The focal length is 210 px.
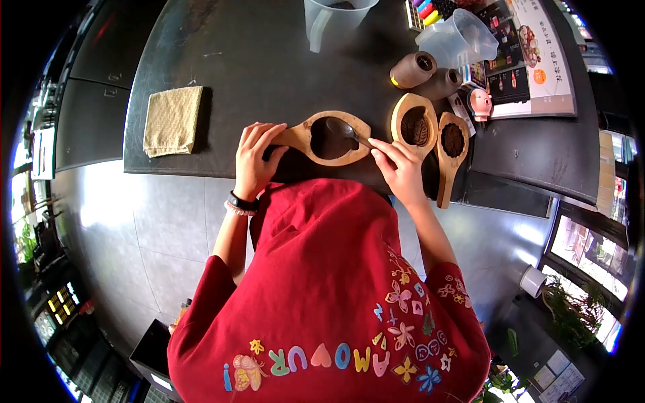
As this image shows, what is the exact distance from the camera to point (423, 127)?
375mm

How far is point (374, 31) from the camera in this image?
0.323m

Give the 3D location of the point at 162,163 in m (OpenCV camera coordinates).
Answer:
(-0.362, -0.095, 0.338)

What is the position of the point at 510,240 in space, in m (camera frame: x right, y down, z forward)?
(2.118, 0.391, 1.658)

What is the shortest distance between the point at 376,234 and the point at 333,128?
0.196m

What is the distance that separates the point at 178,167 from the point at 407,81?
49.3 centimetres

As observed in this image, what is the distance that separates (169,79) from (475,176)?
77.0 cm

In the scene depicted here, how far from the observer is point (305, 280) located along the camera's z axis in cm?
20.4

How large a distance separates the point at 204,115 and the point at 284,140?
0.183 m

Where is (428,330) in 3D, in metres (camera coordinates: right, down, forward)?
(0.112, 0.138, 0.180)

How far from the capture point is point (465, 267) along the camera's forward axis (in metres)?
1.583

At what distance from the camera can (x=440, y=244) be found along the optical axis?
33.7cm

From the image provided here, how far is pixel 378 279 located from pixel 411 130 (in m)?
0.306

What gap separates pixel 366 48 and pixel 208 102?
34.3cm

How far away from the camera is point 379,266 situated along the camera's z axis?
241 mm

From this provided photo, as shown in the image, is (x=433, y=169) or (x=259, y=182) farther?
(x=433, y=169)

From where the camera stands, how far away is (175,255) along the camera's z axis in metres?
1.303

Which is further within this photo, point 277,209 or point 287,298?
point 277,209

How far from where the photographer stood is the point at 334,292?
0.202m

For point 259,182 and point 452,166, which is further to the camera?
point 452,166

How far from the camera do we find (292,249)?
23.3 centimetres
